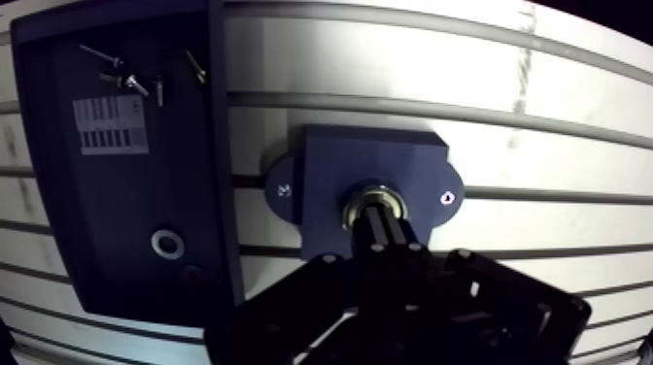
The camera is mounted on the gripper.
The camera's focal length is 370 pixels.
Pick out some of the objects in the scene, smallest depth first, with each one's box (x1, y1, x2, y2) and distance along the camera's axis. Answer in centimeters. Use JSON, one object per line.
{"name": "metal screw", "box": [99, 73, 124, 88], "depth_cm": 17.8}
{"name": "metal screw", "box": [155, 75, 164, 107], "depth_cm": 18.0}
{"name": "blue square block", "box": [300, 125, 464, 259], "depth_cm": 18.8}
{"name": "metal screw", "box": [277, 183, 292, 198], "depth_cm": 21.1}
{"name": "metal screw", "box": [440, 191, 456, 206], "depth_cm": 21.5}
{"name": "dark blue tray", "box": [12, 0, 243, 325], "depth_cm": 21.6}
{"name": "metal washer", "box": [151, 229, 185, 260], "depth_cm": 22.8}

